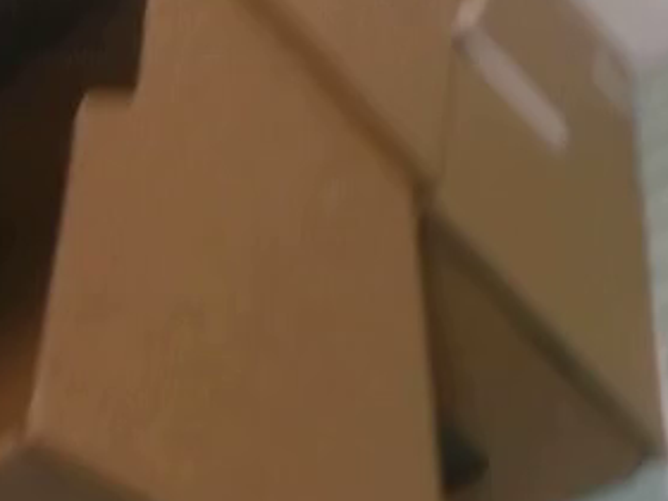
[request] Which is further off, pixel column 583, row 425 or pixel column 189, row 401?
[reply] Pixel column 583, row 425
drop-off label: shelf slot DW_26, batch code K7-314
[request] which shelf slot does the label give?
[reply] DW_26
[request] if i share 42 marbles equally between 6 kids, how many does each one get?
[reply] each kid gets 7 marbles.
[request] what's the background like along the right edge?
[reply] a pale, greenish-grey surface
[request] Less than 20 centimetres between the lens and pixel column 232, row 337?
[reply] No
[request] Less than 20 centimetres from the camera: is that where the white label at column 514, row 82 is?
[reply] No
[request] Give the 3D distance separating pixel column 77, row 397 and the point at column 232, row 325.
[reply] 5.9 centimetres
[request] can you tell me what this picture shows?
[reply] it's a blurry close-up of brown cardboard, with panels or flaps that look like part of a box.
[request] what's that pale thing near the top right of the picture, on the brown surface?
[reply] it's a whitish strip that looks like a piece of tape or a label.
